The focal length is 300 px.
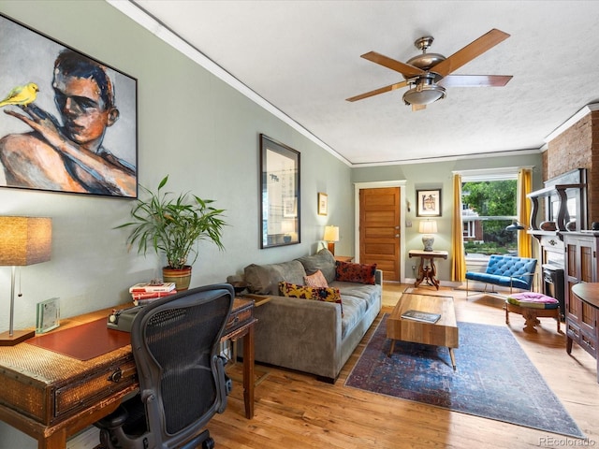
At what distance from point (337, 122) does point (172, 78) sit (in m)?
2.34

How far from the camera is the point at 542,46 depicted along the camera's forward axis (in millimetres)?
2316

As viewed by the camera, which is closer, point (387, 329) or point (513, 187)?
point (387, 329)

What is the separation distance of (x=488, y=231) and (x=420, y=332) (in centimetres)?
437

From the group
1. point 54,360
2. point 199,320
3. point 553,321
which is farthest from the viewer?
point 553,321

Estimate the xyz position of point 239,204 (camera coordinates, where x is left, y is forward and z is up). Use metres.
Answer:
(0.59, 2.95, 0.20)

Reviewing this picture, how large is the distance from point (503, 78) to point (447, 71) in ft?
1.27

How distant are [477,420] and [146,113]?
9.87ft

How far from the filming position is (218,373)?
148 cm

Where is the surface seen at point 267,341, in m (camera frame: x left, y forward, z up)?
(0.29, 2.67, -1.04)

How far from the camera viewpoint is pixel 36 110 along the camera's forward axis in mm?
1447

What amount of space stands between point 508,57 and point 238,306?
288 cm

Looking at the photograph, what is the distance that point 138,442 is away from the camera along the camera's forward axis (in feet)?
3.61

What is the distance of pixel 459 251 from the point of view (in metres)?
5.97

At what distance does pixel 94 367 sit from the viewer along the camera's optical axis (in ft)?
3.36

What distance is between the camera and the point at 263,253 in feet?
11.1

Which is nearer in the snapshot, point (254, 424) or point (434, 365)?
point (254, 424)

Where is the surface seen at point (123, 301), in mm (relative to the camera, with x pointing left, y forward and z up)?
(1093, 1867, -478)

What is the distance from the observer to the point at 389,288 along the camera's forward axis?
6000 mm

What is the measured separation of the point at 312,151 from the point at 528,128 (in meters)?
3.12

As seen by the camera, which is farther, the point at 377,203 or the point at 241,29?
the point at 377,203

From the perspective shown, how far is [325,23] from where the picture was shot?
2.05 metres

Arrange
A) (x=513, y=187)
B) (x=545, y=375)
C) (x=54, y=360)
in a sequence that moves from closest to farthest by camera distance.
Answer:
(x=54, y=360)
(x=545, y=375)
(x=513, y=187)
